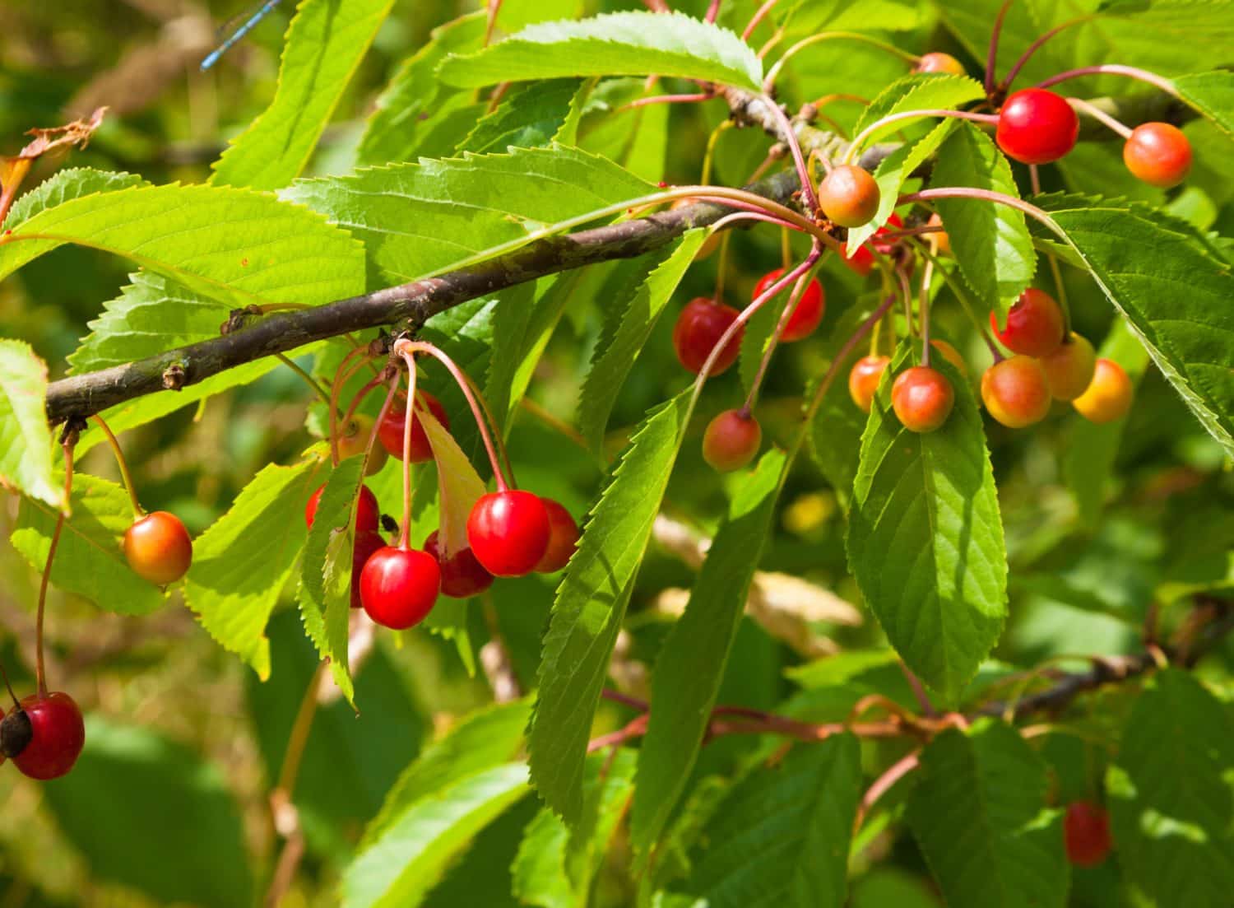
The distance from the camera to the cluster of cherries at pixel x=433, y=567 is 245 mm.
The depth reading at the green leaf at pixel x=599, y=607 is 249 mm.
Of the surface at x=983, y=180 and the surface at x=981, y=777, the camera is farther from the surface at x=981, y=777.
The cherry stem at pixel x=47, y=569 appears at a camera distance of 262 mm.
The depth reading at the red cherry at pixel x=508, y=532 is 244 mm.
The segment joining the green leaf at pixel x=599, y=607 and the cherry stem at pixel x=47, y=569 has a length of 81 mm.
